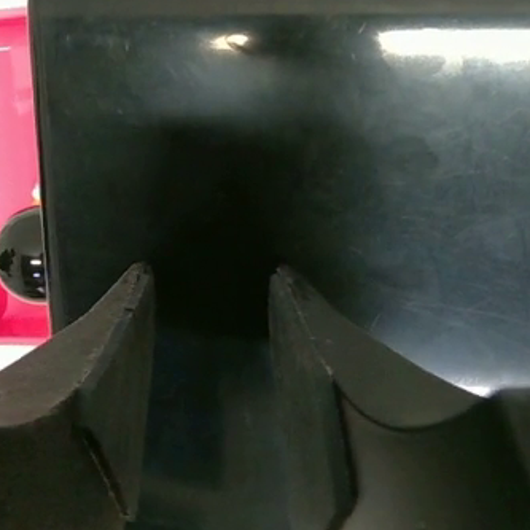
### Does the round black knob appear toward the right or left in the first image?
left

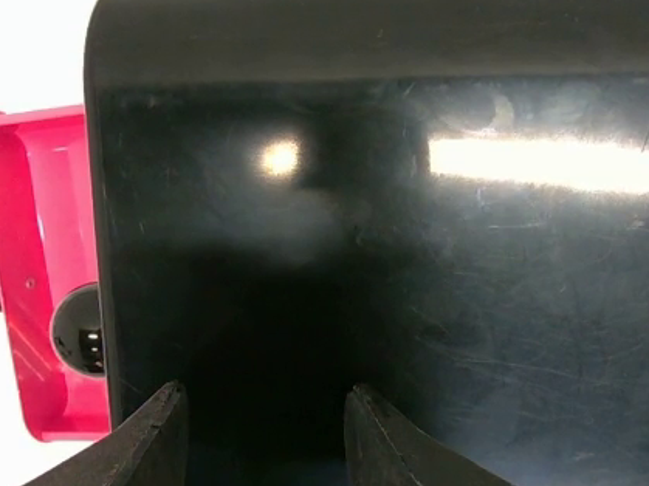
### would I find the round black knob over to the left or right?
left

